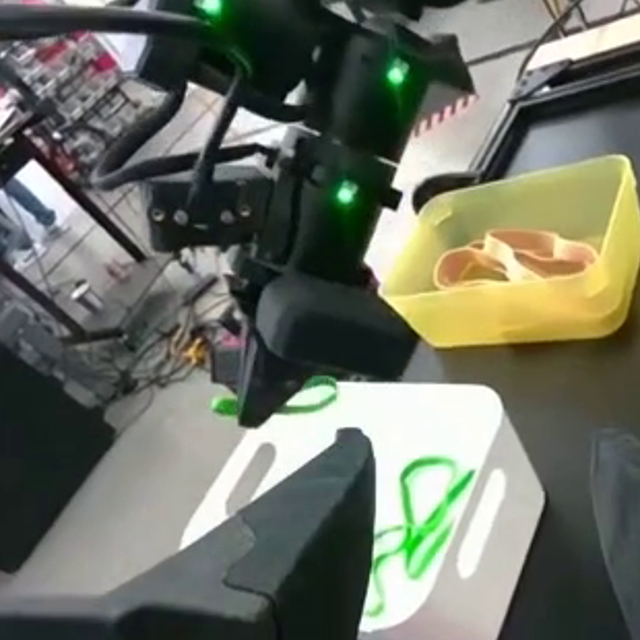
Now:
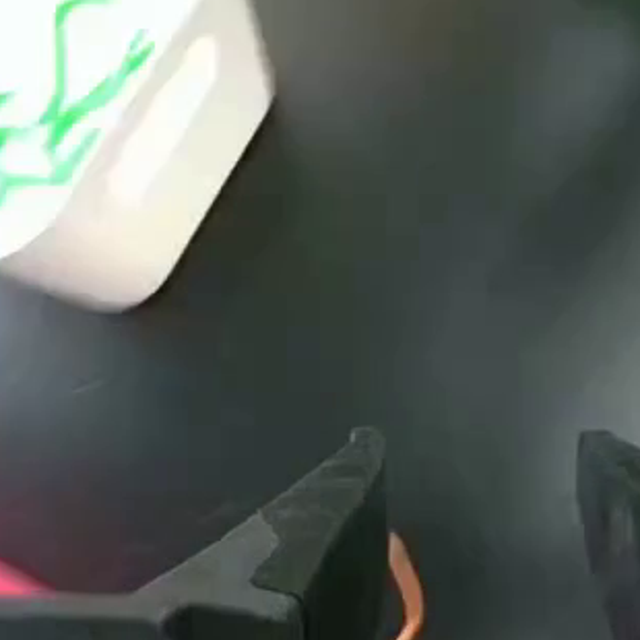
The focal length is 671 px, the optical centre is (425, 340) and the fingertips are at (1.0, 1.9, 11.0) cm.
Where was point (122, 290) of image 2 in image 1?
out of view
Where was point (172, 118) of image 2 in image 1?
[486, 521]
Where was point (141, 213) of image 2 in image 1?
[474, 590]
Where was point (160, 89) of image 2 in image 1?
[478, 503]
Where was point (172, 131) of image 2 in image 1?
[487, 529]
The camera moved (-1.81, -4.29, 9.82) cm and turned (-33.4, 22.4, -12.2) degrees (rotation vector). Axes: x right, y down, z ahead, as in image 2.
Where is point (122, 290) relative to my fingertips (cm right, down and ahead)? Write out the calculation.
In image 1: out of view, so can't triangulate
Estimated depth ≈ 24.7 cm
Right of the camera = (x − centre x) × depth ÷ focal length = (122 − 425) × 24.7 ÷ 671 = -11.2 cm
Down from the camera = (y − centre y) × depth ÷ focal length = (290 − 340) × 24.7 ÷ 671 = -1.8 cm
Offset = (right, down, depth) − fingertips = (-11.2, -1.8, 24.7) − (1.0, 1.9, 11.0) = (-12.2, -3.7, 13.7) cm
Is that point where the fingertips would close? no
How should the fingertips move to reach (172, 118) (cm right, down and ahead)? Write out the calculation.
In image 1: (486, 521)
Lens distortion: small
Corrected for the turn = (486, 521) rotated by (33.4, -22.4, 12.2) degrees = (212, 93)
Parallax in x = 212 − 172 = 40 px
Pixels from centre = 212 − 425 = -213 px
Depth = (focal length × move right − pixels from centre × move ahead) ÷ parallax = (671 × (-1.81) − (-213) × 9.82) ÷ 40 = (-1214.51 − (-2091.66)) ÷ 40 = 877.15 ÷ 40 = 21.9 cm
Right of the camera = (x − centre x) × depth ÷ focal length = (172 − 425) × 21.9 ÷ 671 = -8.3 cm
Down from the camera = (y − centre y) × depth ÷ focal length = (118 − 340) × 21.9 ÷ 671 = -7.2 cm
Offset = (right, down, depth) − fingertips = (-8.3, -7.2, 21.9) − (1.0, 1.9, 11.0) = (-9.3, -9.1, 10.9) cm
Is that point where the fingertips would close? no
